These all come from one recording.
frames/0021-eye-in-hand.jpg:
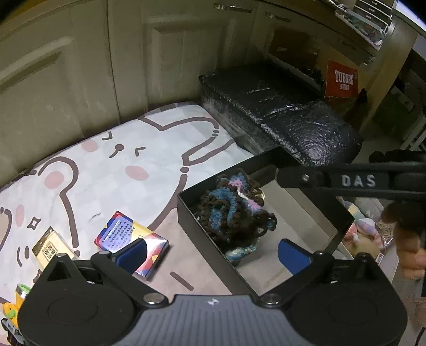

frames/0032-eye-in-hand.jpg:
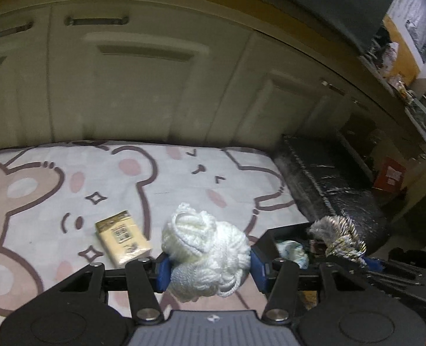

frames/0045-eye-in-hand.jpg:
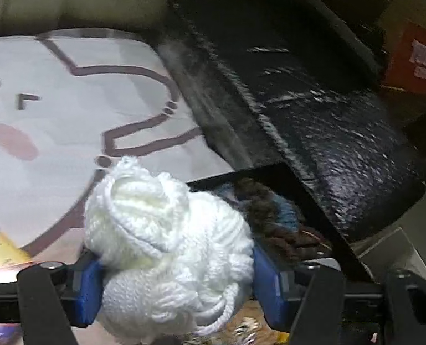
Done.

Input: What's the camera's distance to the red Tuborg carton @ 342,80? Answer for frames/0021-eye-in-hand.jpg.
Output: 42.0 cm.
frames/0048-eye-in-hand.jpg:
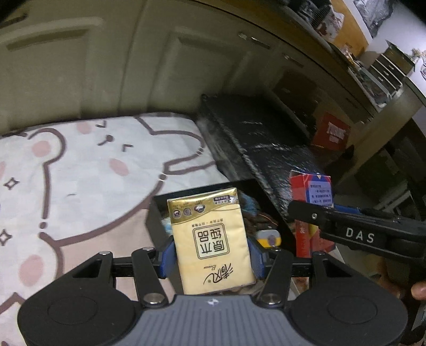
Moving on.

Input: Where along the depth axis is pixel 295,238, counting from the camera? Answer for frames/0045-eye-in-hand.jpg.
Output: 28.7 cm.
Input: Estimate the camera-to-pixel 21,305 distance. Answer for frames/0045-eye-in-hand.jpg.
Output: 8.0 cm.
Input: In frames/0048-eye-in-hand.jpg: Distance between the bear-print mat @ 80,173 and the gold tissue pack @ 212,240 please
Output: 27.9 cm.
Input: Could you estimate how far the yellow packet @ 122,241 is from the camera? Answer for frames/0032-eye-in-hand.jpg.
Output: 26.2 cm.
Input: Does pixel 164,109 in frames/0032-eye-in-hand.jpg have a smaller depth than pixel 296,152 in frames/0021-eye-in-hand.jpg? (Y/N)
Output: N.
